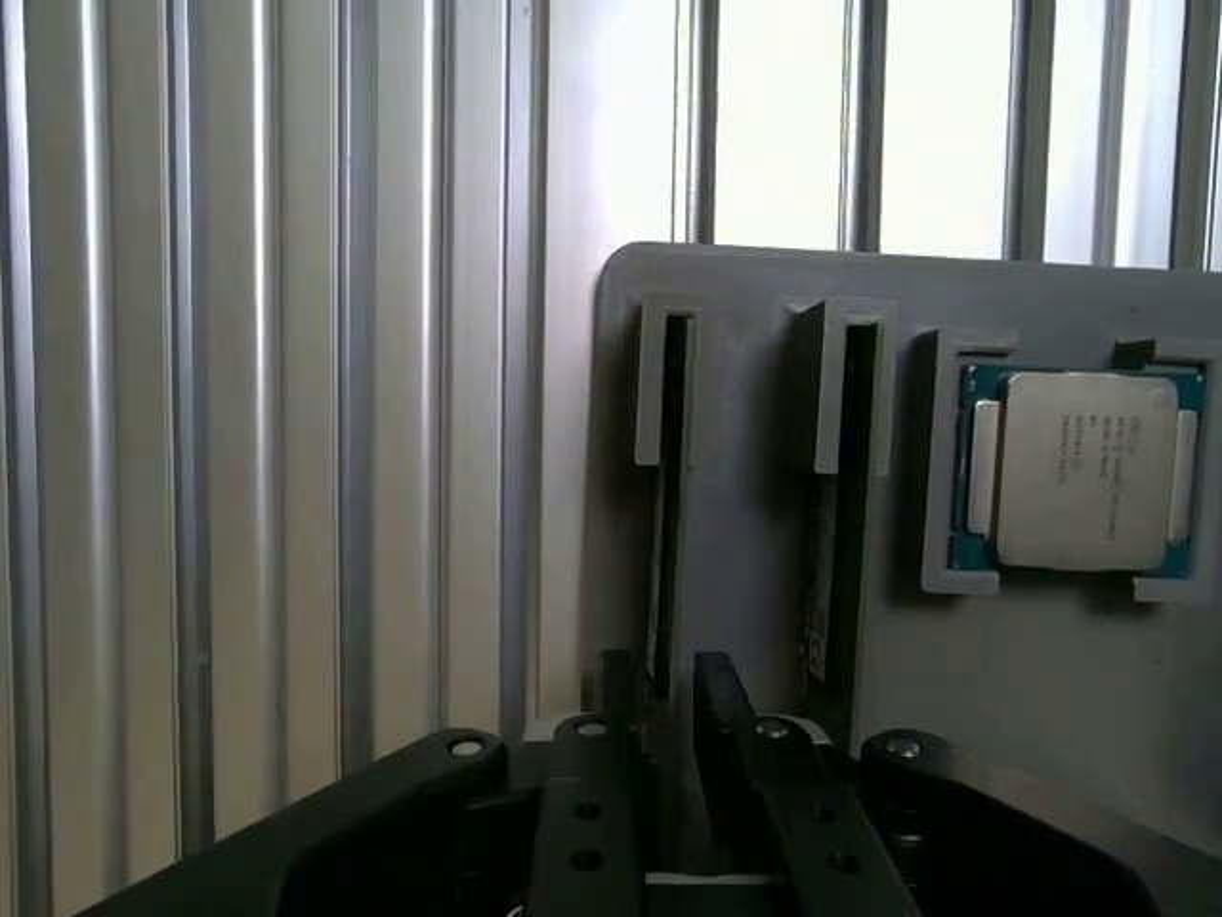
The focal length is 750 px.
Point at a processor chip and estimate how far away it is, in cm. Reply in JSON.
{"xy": [1089, 438], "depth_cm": 15.8}
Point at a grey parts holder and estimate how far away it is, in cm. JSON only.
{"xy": [749, 514], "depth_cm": 17.4}
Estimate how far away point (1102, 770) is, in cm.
17.7
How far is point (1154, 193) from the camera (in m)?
0.18
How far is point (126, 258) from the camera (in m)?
0.18
